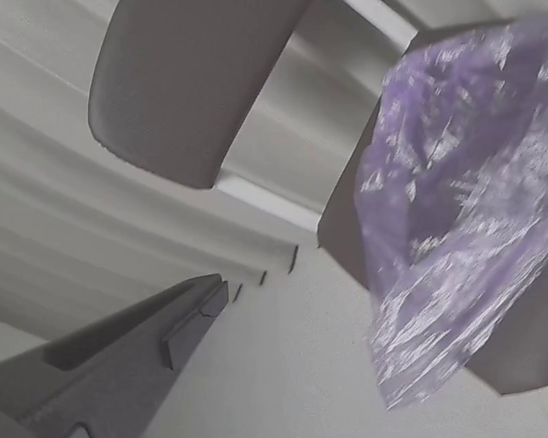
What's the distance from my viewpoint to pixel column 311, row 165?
approximately 36.1 in
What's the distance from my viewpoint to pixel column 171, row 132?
approximately 17.4 in
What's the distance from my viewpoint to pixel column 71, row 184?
approximately 39.7 in
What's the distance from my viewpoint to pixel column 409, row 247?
approximately 12.6 in
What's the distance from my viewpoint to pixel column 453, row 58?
approximately 12.9 in
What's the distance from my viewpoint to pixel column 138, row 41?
approximately 15.5 in
